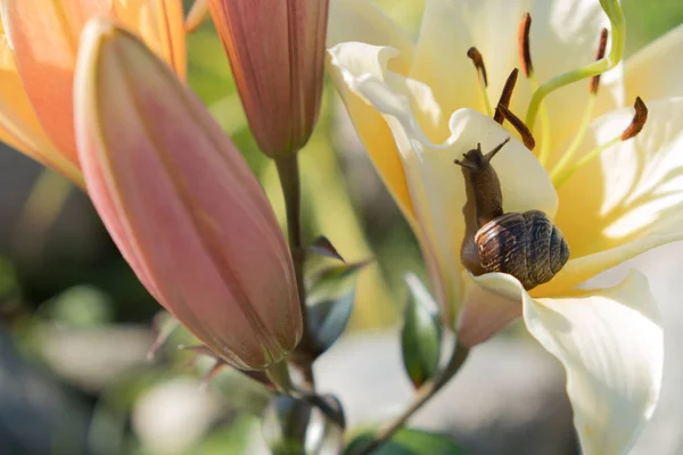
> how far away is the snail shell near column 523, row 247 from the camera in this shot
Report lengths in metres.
0.286 m
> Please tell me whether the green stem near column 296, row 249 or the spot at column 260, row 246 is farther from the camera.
the green stem near column 296, row 249
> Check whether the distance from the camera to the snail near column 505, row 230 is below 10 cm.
no
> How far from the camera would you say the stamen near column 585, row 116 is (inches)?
12.8 in
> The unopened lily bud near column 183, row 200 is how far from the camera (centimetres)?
24.1 cm
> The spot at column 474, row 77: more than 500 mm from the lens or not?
no
